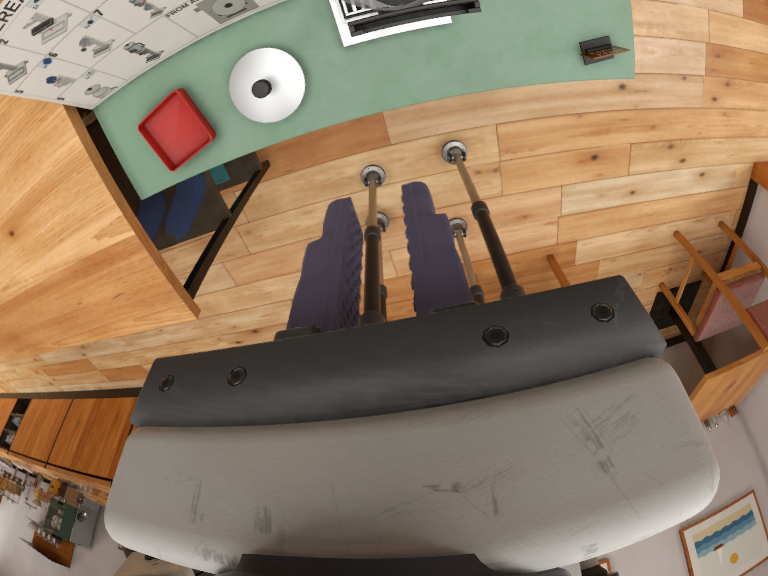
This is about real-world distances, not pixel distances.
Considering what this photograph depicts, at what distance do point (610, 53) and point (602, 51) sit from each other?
2.3 centimetres

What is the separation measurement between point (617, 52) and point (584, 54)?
0.05m

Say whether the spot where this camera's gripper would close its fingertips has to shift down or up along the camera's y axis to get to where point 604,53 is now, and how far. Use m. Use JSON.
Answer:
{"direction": "up", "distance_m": 0.319}

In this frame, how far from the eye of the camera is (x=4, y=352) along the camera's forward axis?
2.873 ft

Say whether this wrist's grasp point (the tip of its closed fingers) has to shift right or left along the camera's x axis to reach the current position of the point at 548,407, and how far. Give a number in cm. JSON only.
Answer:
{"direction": "right", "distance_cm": 2.5}

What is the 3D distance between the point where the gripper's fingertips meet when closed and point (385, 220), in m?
1.32

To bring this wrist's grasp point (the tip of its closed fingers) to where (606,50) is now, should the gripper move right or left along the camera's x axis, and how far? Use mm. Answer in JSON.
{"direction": "right", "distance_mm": 344}

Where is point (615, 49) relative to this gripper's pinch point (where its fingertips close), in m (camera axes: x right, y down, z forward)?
(0.357, -0.334, 0.237)

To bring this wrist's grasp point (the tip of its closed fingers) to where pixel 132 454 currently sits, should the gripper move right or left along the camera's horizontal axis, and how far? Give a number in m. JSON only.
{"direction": "left", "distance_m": 0.051}

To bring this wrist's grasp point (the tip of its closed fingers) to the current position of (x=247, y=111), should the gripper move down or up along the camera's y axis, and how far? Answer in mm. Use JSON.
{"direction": "up", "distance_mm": 240}

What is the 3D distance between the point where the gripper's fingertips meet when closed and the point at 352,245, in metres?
0.03

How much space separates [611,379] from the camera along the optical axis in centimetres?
4.7

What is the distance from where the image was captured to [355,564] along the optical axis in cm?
3.3

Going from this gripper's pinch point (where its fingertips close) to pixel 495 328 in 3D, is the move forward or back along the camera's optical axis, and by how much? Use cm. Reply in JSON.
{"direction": "back", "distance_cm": 8.9}

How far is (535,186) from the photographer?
1.39 m

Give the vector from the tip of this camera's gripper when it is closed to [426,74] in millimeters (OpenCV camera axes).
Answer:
(64, -283, 317)

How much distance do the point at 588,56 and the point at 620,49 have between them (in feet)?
0.20

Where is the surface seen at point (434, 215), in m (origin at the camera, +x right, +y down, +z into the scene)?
(0.017, -0.024, 0.116)

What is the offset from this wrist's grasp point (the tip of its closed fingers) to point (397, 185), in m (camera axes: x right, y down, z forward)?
(0.055, -0.377, 1.251)

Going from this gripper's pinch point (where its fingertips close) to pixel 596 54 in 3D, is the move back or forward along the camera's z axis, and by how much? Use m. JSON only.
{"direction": "forward", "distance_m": 0.246}
